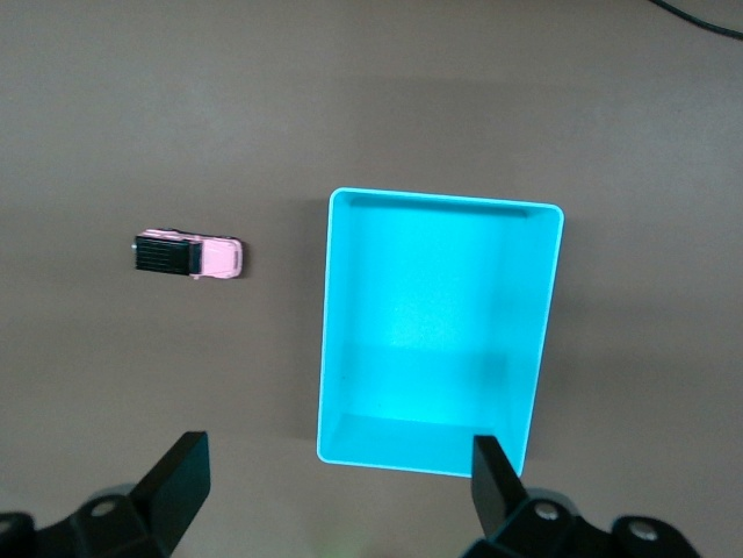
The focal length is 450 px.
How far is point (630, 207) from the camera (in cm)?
50.8
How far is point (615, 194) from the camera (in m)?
0.506
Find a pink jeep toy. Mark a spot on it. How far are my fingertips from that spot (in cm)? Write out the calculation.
Where the fingertips would meet: at (344, 444), depth: about 16.4 cm
Pink jeep toy: at (166, 250), depth: about 50.8 cm
Forward = object depth - fingertip depth = 50.8 - 16.4 = 34.4 cm
Right of the fingertips: about -22.5 cm
Down from the fingertips: about -9.4 cm
Straight-line distance = sqrt(forward^2 + right^2 + down^2) = sqrt(34.4^2 + (-22.5)^2 + (-9.4)^2) = 42.2 cm
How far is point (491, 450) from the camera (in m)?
0.133
